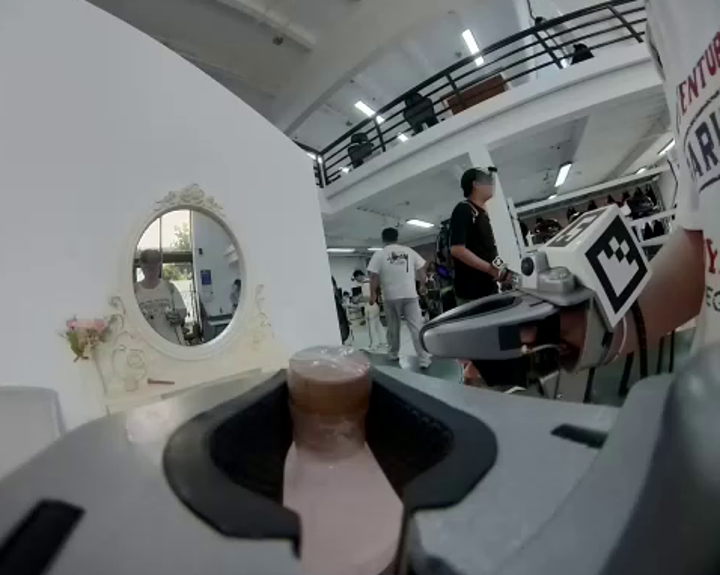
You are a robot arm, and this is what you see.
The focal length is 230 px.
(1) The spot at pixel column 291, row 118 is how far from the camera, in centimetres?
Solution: around 390.3 cm
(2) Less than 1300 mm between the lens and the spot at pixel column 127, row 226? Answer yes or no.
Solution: yes
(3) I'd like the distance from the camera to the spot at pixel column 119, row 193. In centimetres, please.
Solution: around 51.0 cm
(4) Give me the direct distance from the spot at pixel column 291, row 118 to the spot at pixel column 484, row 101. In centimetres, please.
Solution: around 377.1 cm
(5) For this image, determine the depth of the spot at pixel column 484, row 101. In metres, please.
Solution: around 2.093 m
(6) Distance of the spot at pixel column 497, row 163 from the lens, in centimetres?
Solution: around 280.7 cm
